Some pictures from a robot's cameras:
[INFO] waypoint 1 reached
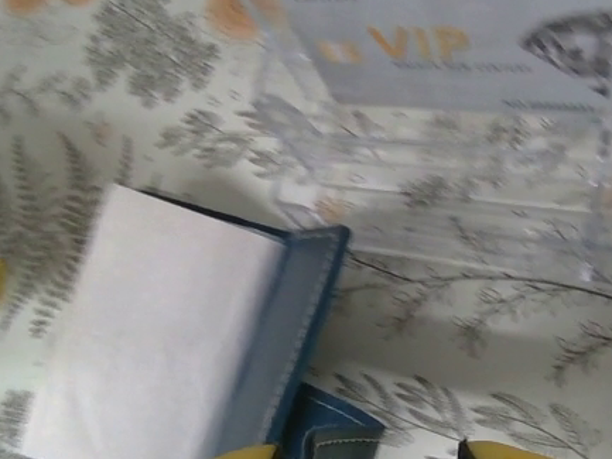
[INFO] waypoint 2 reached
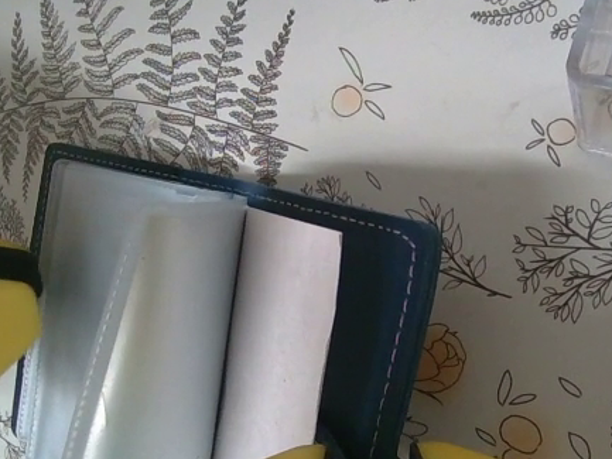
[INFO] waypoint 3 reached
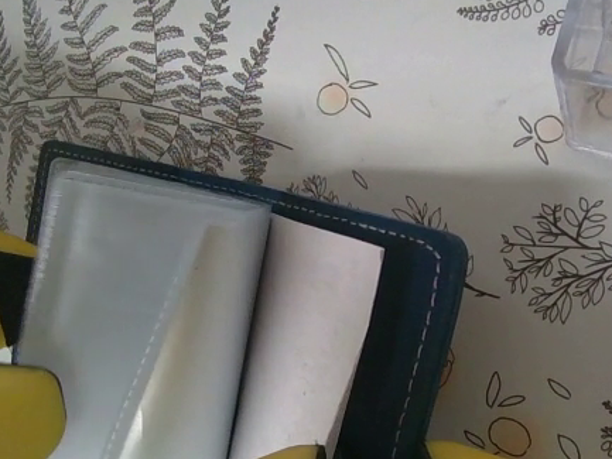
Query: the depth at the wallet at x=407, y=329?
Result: 88 mm.
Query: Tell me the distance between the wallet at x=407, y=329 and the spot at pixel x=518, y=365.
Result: 36 mm.
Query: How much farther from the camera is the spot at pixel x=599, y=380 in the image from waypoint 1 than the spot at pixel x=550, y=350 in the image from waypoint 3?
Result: 50 mm.
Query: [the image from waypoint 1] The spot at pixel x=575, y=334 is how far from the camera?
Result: 162 mm.
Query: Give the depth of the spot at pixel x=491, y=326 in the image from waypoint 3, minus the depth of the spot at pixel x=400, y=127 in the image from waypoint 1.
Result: -92 mm.
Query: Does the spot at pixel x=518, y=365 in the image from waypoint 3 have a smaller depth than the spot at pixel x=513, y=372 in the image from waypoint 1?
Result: Yes.
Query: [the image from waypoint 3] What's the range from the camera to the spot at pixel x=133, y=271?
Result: 112 mm.
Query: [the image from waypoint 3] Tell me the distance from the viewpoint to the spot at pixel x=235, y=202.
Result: 109 mm.
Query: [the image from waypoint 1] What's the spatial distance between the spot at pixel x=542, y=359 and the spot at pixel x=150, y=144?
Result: 188 mm.
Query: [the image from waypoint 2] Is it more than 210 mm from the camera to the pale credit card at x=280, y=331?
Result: No.
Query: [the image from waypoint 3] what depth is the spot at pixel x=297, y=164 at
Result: 141 mm.
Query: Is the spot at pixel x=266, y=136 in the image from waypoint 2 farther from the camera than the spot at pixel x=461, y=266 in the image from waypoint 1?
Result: No.
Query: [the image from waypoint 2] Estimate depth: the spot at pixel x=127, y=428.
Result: 112 mm.
